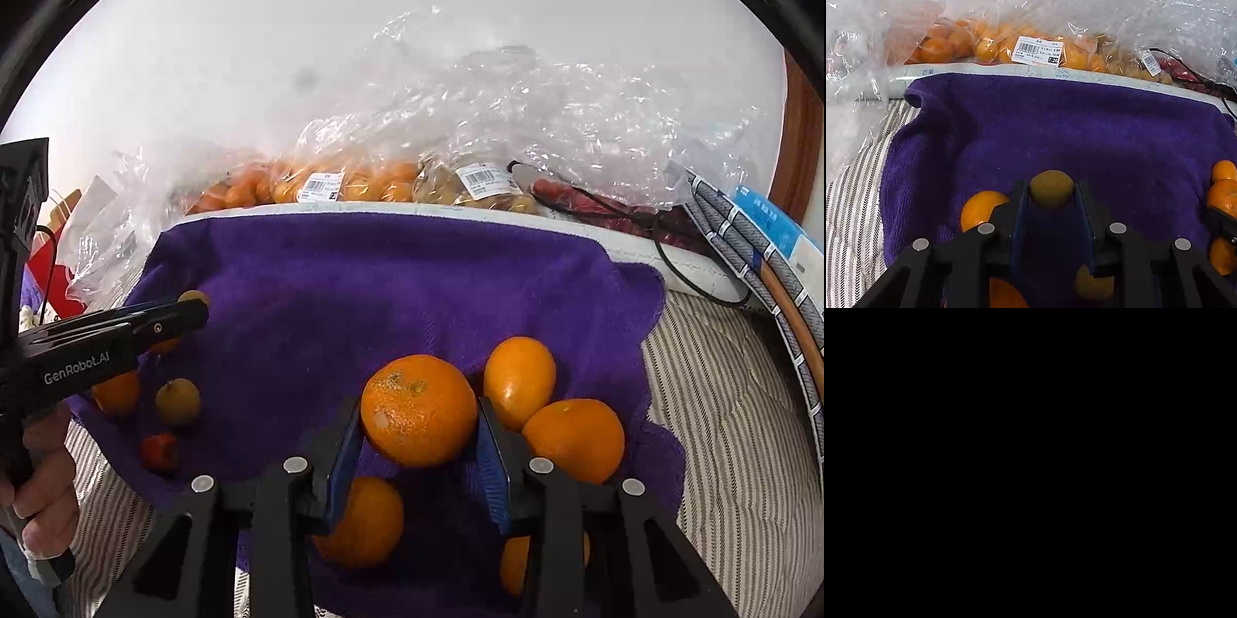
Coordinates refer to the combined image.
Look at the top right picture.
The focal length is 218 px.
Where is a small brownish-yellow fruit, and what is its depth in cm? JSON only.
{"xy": [1051, 190], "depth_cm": 11.3}
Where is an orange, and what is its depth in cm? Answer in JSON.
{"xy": [978, 208], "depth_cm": 10.5}
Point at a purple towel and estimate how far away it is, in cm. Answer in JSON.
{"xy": [1072, 127], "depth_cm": 19.5}
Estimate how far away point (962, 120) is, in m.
0.164
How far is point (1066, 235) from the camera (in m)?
0.129
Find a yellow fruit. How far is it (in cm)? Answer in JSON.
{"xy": [1095, 282], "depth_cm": 9.2}
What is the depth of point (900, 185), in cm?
9.8
